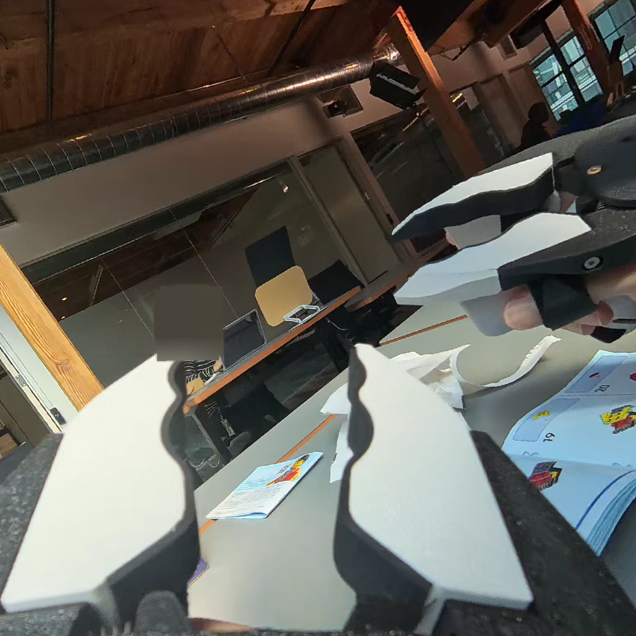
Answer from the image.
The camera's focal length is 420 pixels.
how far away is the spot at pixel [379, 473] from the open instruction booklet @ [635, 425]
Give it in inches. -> 9.6
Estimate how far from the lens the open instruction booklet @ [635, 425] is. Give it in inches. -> 10.0
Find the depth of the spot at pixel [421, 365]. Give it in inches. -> 16.9
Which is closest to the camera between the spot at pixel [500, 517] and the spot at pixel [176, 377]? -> spot at pixel [500, 517]
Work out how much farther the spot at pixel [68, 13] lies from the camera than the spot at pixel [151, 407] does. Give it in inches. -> 113.0
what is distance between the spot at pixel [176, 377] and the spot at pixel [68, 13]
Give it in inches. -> 152.4
